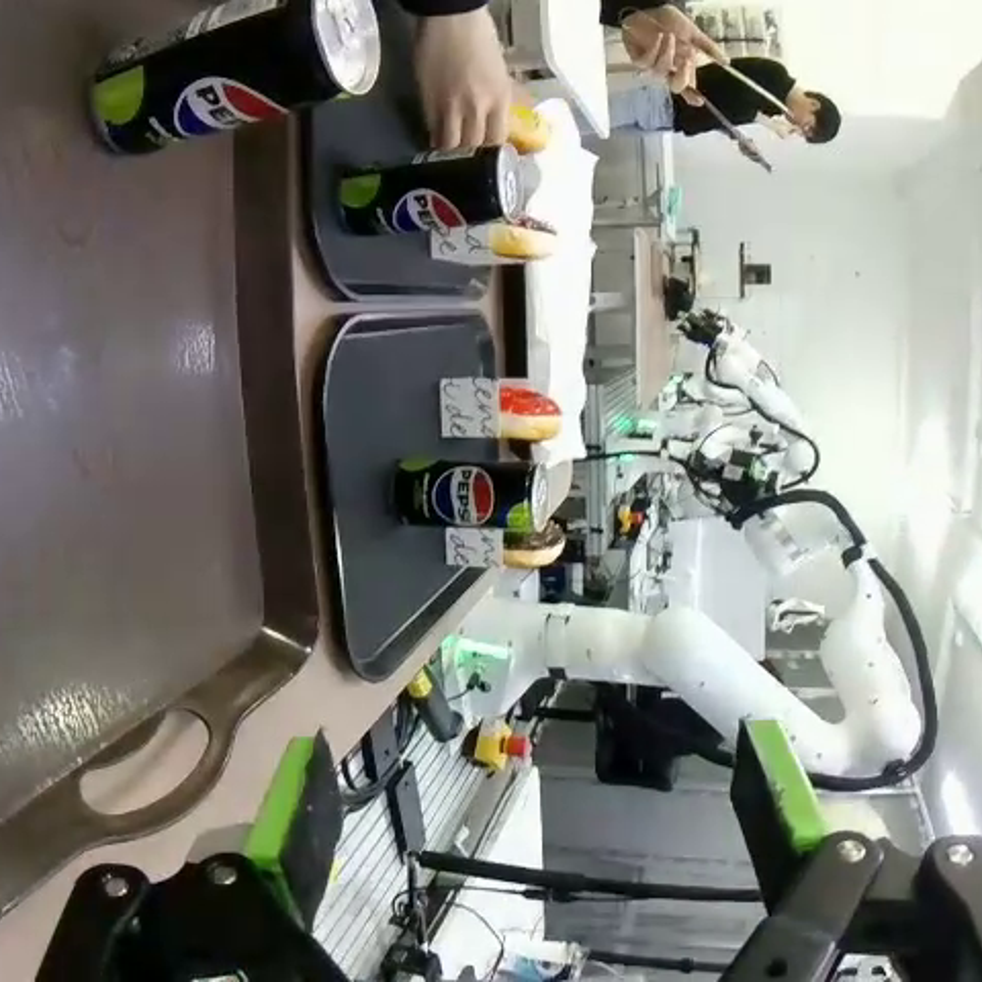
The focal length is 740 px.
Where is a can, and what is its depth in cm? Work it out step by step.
Pixel: (436, 492)
Edge pixels: (393, 493), (544, 497)
Apparent span = sqrt((544 - 393)**2 + (497 - 493)**2) = 151 px
Physical span ~ 11.6 cm
Depth = focal length * physical span / apparent span = 740 * 11.6 / 151 = 56.8 cm
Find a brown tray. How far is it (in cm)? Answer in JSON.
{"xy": [91, 557], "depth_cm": 27.9}
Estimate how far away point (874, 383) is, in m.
3.747
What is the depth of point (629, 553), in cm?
289.0
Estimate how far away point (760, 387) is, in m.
2.416
